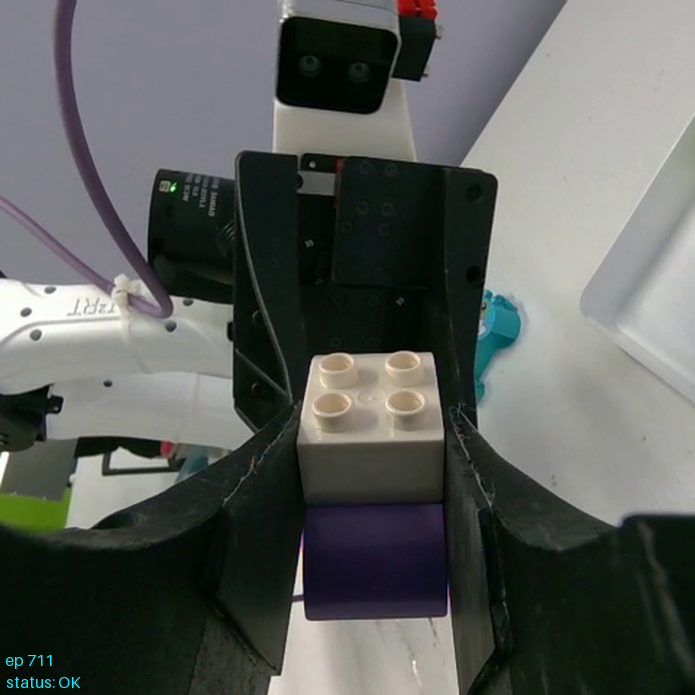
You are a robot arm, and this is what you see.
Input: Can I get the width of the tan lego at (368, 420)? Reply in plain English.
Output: 3.1 centimetres or so.
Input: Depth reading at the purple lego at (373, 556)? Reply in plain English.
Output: Close to 12.3 centimetres.
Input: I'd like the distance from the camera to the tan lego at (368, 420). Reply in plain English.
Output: 12.8 centimetres from the camera.
